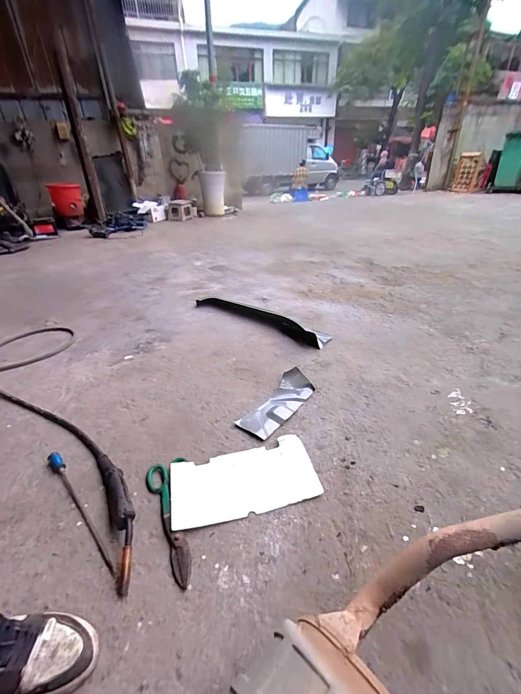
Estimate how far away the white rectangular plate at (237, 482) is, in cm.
78.5
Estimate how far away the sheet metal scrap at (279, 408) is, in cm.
103.2
